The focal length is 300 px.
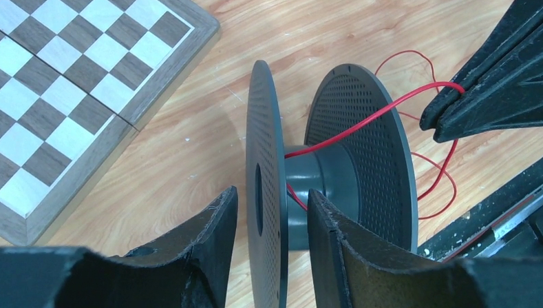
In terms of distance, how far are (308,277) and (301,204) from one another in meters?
0.176

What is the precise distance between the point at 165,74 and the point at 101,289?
0.296 m

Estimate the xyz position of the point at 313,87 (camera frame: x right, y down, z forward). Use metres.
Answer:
(0.050, -0.078, 0.354)

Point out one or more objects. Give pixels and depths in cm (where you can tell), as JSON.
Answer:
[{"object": "thin red wire", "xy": [368, 120]}, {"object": "spool", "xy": [335, 168], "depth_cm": 19.0}]

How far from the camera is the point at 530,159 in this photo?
388mm

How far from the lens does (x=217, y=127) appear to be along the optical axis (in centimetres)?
32.8

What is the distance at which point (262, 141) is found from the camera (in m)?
0.165

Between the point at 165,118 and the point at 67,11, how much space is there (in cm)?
13.9

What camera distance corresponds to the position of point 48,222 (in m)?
0.265

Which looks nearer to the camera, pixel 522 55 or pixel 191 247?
pixel 191 247

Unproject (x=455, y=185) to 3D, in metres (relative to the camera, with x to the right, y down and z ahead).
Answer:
(0.226, 0.039, 0.360)

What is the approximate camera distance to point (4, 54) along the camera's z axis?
11.09 inches

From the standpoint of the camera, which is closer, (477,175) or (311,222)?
(311,222)

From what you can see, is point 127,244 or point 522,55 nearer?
point 522,55

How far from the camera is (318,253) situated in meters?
0.109

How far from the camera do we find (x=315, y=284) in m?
0.117

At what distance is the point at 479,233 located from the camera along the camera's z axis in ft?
1.222

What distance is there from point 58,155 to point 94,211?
63mm
